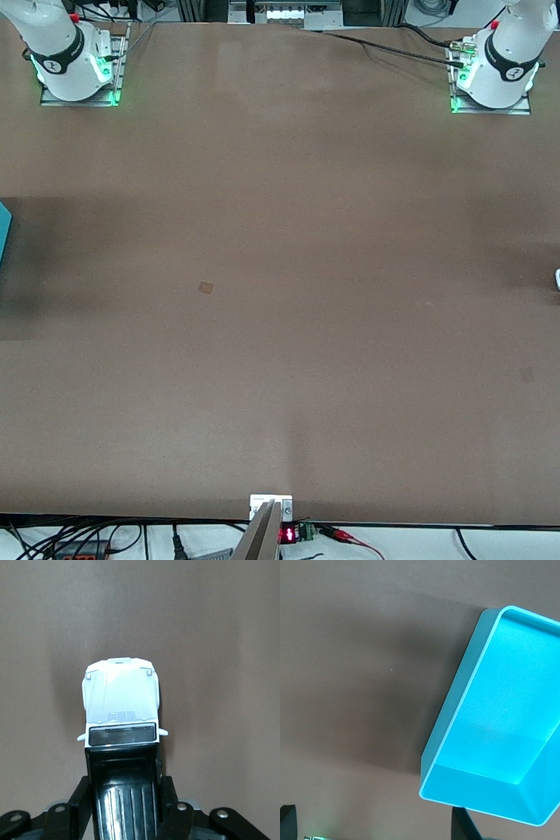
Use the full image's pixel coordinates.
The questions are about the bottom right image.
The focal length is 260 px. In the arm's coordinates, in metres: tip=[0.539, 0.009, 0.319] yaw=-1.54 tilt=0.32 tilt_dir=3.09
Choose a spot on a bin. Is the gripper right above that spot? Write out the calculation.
Bin: pixel (447, 723)
Spot straight below the gripper: (390, 673)
Offset right in the image ≈ 0.086 m
Offset up in the image ≈ -0.055 m
Image right, in the arm's axes = (cos(yaw), sin(yaw)) = (cos(-1.54), sin(-1.54)) = (0.031, -1.000)
Image up, in the arm's axes = (-sin(yaw), cos(yaw)) = (1.000, 0.031)
Move = offset right × image right + offset up × image up = 0.086 × (0.031, -1.000) + (-0.055) × (1.000, 0.031) = (-0.052, -0.088) m
Target = tip + move = (0.539, 0.009) + (-0.052, -0.088) = (0.487, -0.079) m
Distance to move = √((-0.052)² + (-0.088)²) = 0.102 m
Lined up (within 0.02 m)? 0.102 ≥ 0.02, so no
